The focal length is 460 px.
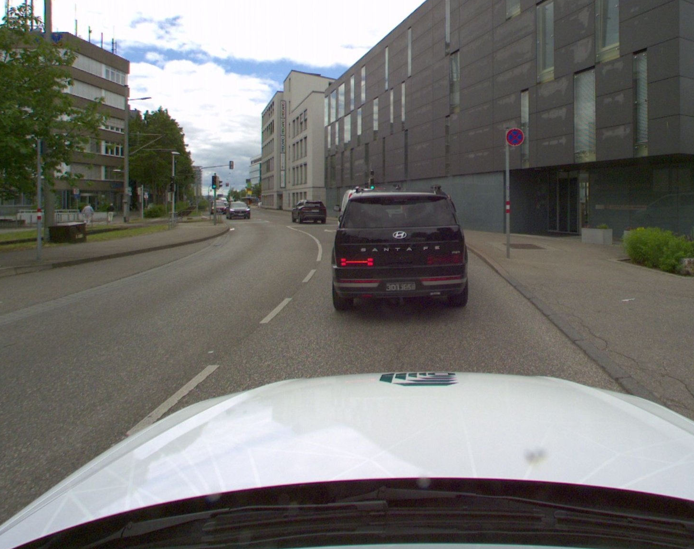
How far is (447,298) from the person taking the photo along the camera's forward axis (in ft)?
22.4

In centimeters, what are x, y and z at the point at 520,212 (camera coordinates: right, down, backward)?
(785, -267, -1982)

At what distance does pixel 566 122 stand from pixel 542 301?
11520mm

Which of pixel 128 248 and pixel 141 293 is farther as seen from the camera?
pixel 128 248

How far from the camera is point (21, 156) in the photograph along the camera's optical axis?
13.0 m

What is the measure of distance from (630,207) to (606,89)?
5151 mm

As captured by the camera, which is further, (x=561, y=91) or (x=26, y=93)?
(x=561, y=91)

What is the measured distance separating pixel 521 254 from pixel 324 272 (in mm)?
4822

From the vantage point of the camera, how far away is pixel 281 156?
72452 millimetres

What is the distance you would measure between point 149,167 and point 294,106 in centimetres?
2163

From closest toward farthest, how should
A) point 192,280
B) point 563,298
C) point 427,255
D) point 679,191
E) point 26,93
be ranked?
point 427,255, point 563,298, point 192,280, point 26,93, point 679,191

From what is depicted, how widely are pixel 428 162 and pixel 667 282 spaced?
1950 cm

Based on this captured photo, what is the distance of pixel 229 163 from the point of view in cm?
5795

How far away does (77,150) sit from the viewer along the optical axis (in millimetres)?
14867

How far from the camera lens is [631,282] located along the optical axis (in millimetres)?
7640

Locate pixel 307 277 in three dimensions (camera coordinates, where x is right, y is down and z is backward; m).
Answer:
(-0.75, 0.03, -9.75)

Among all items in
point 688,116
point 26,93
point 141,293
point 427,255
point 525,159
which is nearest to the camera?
point 427,255

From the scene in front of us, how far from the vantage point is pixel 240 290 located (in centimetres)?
884

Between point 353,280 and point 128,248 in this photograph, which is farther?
point 128,248

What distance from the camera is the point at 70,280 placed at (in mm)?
10763

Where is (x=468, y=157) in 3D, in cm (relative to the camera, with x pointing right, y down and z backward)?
(602, -558, -2165)

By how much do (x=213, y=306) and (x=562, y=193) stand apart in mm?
17767

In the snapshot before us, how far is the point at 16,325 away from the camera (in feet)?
23.3
